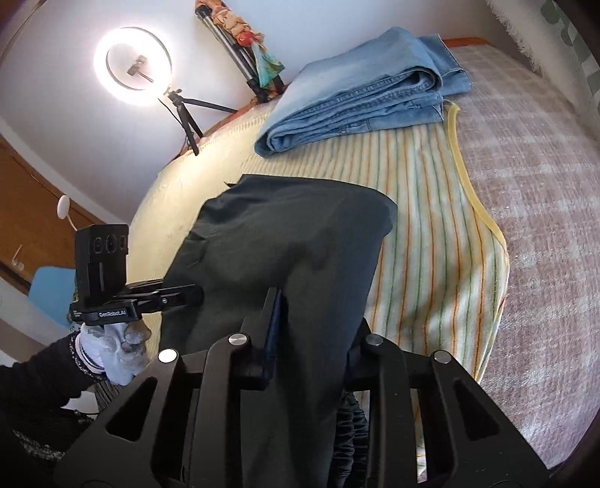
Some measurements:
* **point column 329, row 250 depth value:** 13.0 centimeters.
* **3D distance between point column 329, row 250 and point column 367, row 365:** 7.1 centimeters.
* **more distant of point column 462, row 186 / point column 271, row 172:** Point column 271, row 172.
